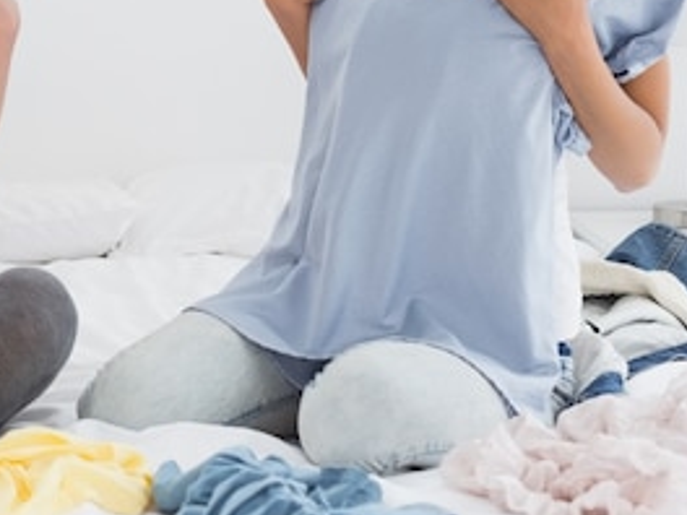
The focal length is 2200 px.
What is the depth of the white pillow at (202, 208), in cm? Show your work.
Edge pixels: (128, 191), (290, 193)
Actual size ≈ 24.4 cm
Size in pixels = √((290 − 128)² + (193 − 191)²) = 162 px
Depth = focal length × actual size ÷ size in pixels = 2200 × 24.4 ÷ 162 = 331.4 cm
